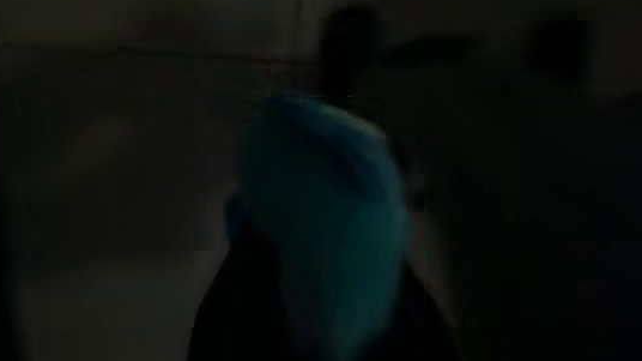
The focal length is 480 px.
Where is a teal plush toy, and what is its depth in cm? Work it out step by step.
Pixel: (320, 181)
Opposite edges: (276, 247), (403, 201)
Apparent span = sqrt((403 - 276)^2 + (247 - 201)^2) = 135 px
Physical span ≈ 2.0 cm
Distance = focal length * physical span / apparent span = 480 * 2.0 / 135 = 7.1 cm
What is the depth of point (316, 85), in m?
0.60
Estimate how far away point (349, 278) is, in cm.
7.0
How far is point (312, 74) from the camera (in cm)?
59.7
